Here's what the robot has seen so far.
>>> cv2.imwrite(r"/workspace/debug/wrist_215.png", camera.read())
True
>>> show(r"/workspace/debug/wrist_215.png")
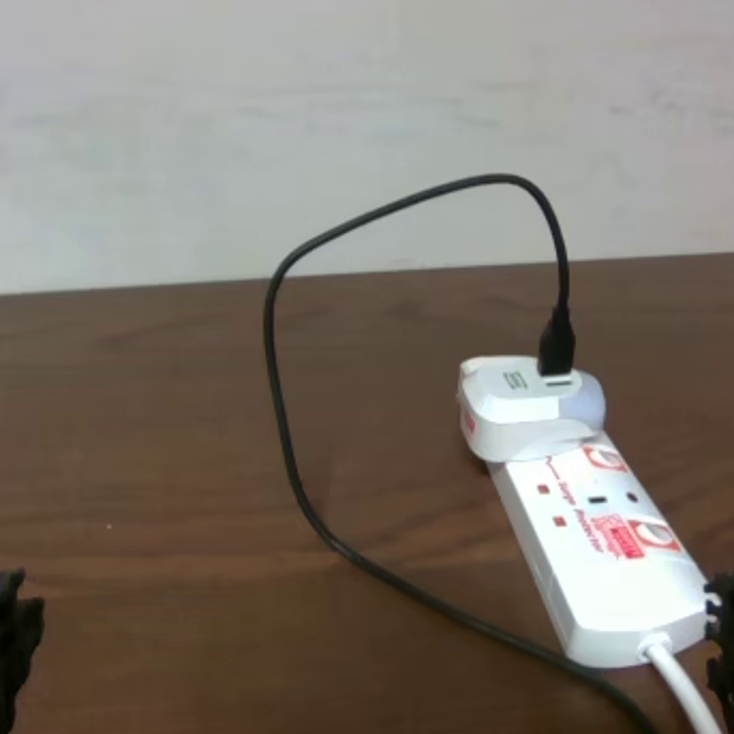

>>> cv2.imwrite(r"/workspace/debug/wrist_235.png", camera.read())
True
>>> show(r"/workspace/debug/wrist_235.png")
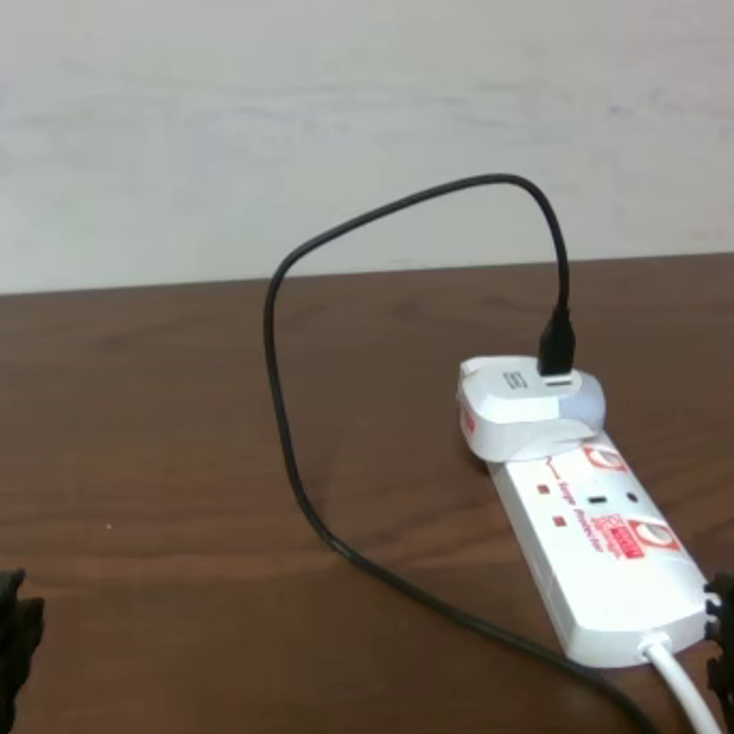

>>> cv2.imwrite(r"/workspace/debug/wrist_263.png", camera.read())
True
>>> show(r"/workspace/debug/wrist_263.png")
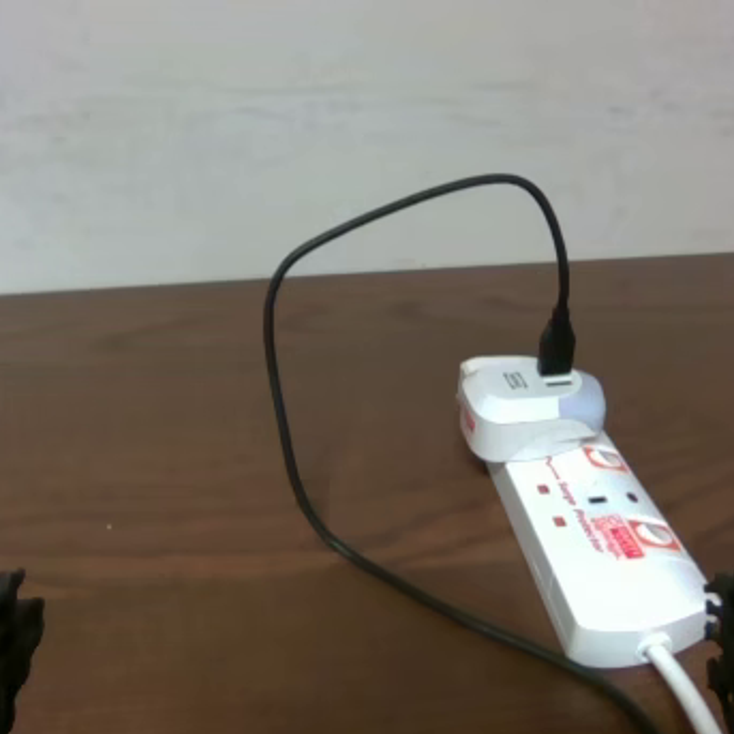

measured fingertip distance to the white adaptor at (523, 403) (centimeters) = 25.7
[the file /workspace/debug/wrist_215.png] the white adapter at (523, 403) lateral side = right
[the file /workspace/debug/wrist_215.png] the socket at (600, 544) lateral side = right
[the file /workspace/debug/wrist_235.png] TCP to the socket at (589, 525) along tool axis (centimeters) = 17.7
